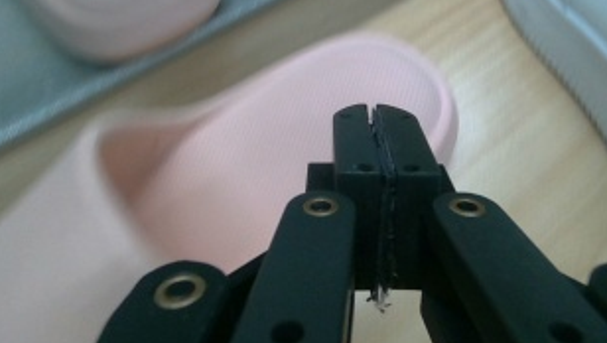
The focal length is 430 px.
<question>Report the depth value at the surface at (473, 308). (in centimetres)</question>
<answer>5.7 cm.</answer>
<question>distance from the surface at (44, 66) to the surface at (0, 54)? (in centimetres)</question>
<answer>2.6 cm.</answer>
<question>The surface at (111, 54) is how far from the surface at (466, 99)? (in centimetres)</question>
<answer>17.6 cm.</answer>
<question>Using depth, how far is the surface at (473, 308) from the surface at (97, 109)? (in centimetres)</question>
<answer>21.3 cm.</answer>
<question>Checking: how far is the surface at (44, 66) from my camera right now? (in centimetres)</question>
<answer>23.2 cm.</answer>
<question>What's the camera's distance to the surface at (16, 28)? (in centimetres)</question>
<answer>24.4 cm.</answer>
